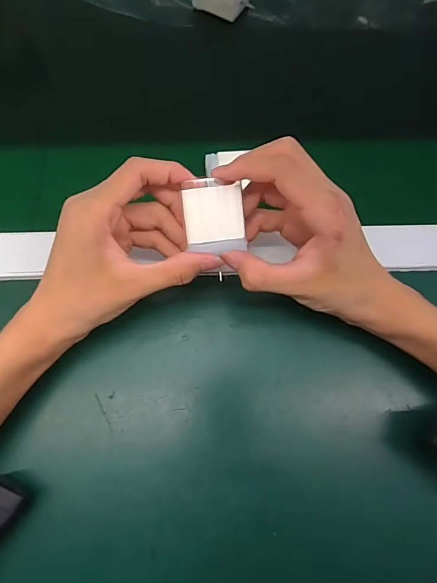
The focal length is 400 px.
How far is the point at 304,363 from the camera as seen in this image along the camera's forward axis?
0.31m

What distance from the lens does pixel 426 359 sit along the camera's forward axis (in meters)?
0.29

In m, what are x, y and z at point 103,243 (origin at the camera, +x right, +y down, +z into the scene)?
(-0.072, -0.030, 0.248)

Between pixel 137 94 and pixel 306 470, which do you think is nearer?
pixel 306 470

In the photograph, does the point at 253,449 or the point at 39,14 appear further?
the point at 39,14

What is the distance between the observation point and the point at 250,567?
27.0 cm

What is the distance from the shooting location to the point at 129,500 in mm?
282

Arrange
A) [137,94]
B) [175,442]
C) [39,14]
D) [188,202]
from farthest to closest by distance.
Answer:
1. [137,94]
2. [39,14]
3. [175,442]
4. [188,202]

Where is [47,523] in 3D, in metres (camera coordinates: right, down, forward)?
(-0.123, 0.166, 0.277)

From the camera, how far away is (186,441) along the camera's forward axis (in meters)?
0.30

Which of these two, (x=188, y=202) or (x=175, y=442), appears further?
(x=175, y=442)

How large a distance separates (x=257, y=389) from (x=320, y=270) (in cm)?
10.9

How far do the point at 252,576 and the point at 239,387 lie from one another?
0.421ft

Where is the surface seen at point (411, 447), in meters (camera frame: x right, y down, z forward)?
(0.148, 0.120, 0.304)

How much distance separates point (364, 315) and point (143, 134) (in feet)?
3.01

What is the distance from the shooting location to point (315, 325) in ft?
1.04

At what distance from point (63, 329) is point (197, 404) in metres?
0.12

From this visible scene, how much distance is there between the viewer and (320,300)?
27.4 cm

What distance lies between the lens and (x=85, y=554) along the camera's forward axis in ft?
0.90

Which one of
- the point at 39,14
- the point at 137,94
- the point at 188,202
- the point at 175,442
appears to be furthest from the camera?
the point at 137,94

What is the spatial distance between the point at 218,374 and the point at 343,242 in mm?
138

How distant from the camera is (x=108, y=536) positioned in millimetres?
276

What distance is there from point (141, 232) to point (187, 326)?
0.08m
